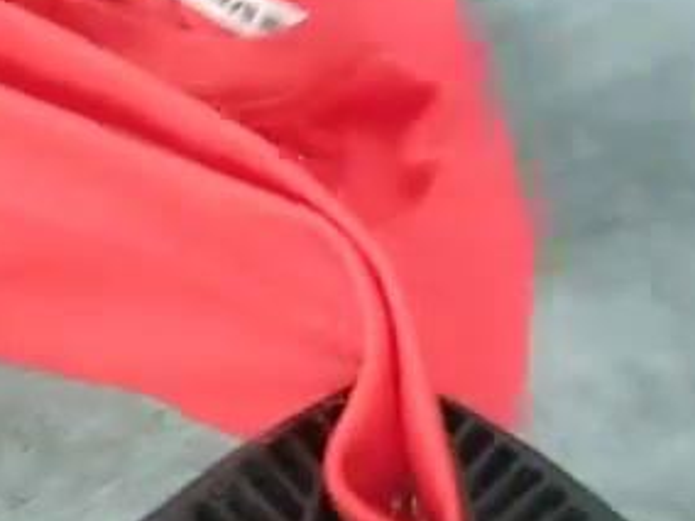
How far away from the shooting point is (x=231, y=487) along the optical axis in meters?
0.112

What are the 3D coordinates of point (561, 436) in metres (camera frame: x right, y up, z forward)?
(0.052, -0.043, 0.269)

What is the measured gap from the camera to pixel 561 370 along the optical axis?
0.267 m

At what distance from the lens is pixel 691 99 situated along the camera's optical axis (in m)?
0.261

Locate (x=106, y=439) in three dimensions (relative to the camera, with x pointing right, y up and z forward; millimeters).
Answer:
(-55, -41, 262)

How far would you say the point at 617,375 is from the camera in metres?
0.268

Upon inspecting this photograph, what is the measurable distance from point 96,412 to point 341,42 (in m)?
0.104

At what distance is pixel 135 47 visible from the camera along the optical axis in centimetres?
22.4

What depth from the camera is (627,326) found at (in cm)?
26.6

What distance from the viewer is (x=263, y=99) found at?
0.715 ft

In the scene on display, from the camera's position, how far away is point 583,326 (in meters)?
0.266
